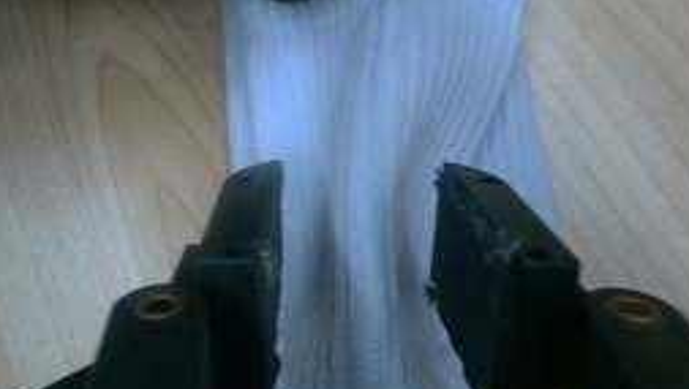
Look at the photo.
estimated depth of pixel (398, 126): 10.1cm.
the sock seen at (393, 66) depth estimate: 10.5cm.
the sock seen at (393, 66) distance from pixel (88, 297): 8.4cm.
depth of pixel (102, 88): 14.4cm.
